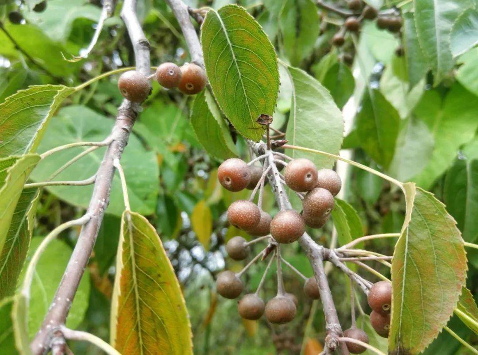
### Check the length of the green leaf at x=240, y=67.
Around 5.6 cm.

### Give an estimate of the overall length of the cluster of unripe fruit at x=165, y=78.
Around 3.8 cm.

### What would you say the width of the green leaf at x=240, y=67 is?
Around 2.9 cm.

